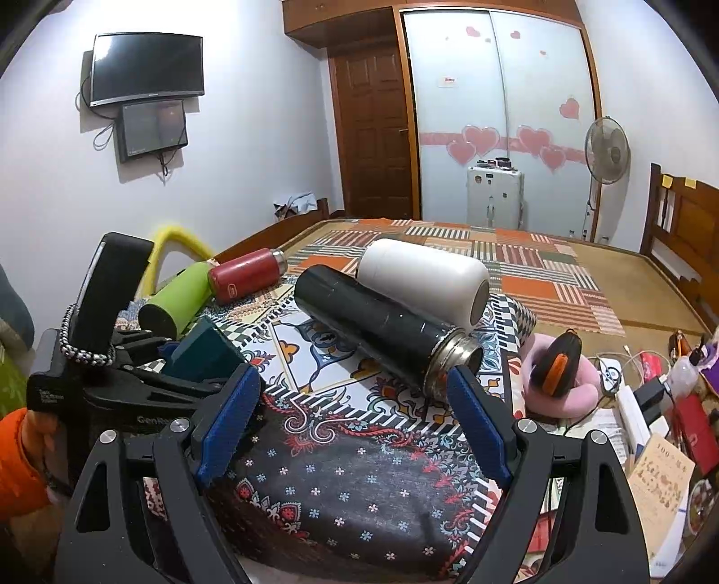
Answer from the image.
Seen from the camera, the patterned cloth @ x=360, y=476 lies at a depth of 15.7 cm.
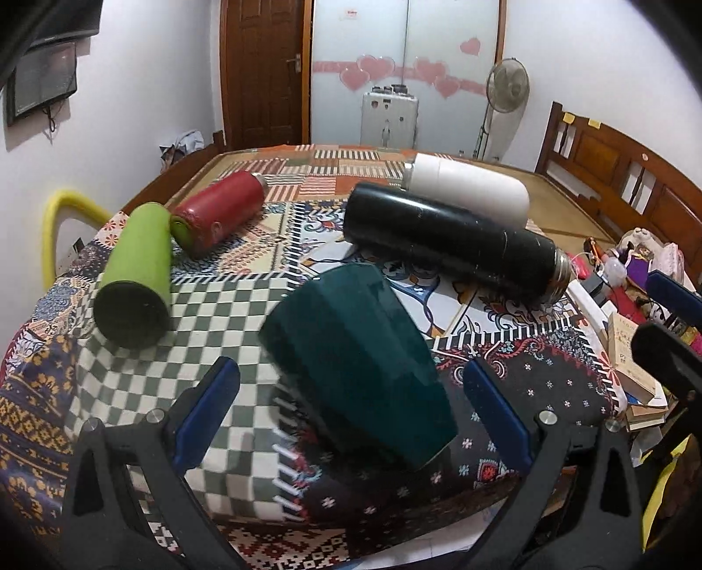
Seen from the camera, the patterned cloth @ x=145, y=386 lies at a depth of 13.8 cm.
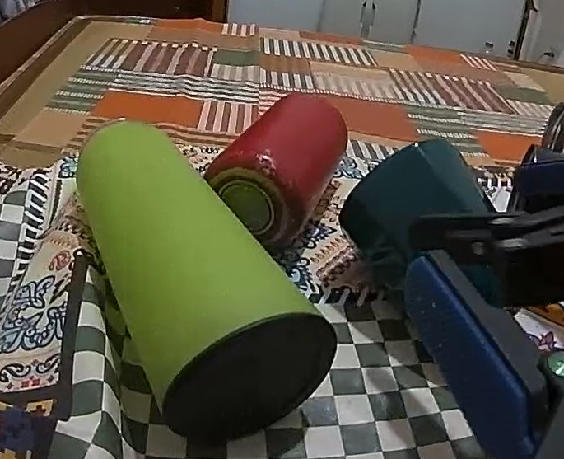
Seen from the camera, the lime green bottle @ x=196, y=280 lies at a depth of 16.5 cm.
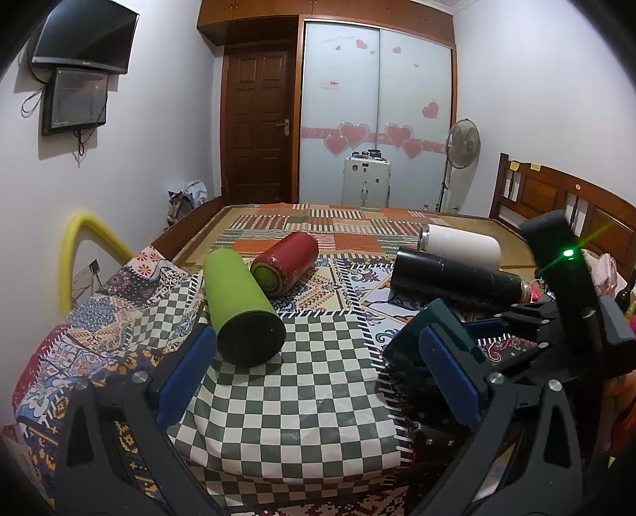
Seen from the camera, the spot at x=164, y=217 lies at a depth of 159.9 cm.
